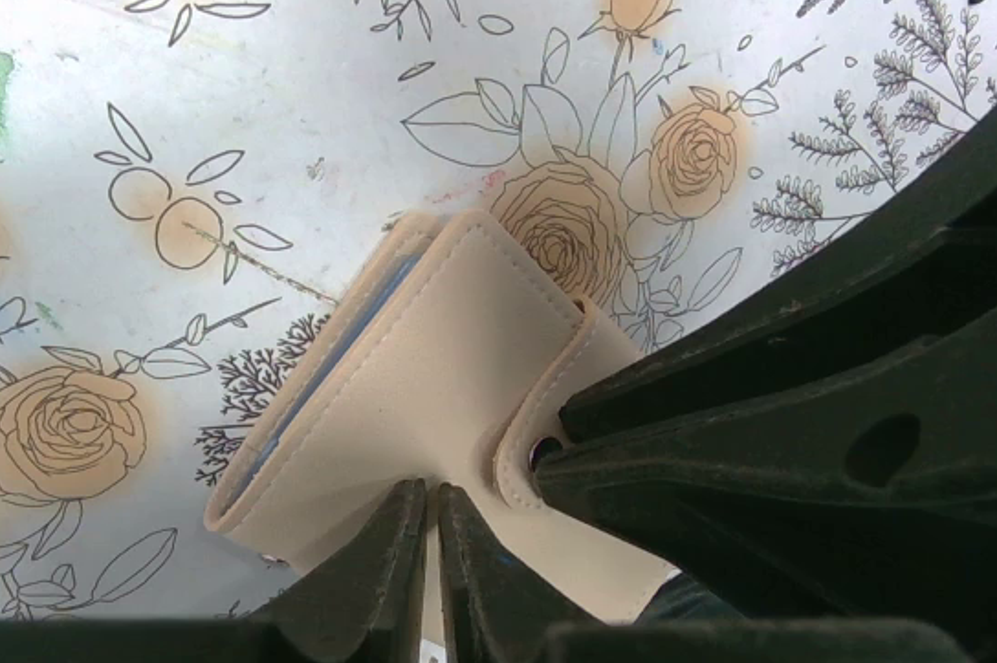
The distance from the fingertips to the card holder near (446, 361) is twenty-nine millimetres.
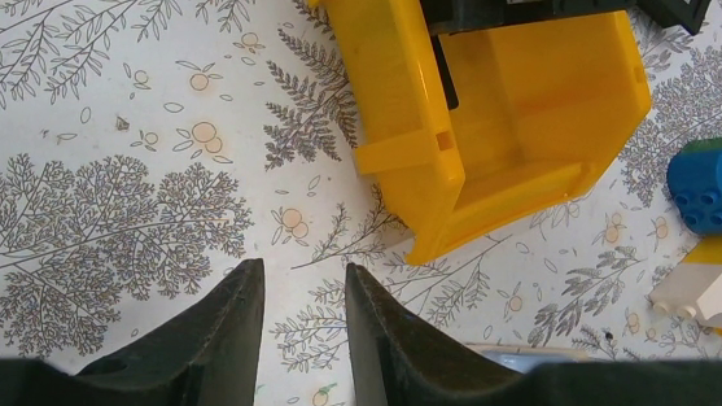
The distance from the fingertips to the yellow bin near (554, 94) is one hundred ninety-seven millimetres.
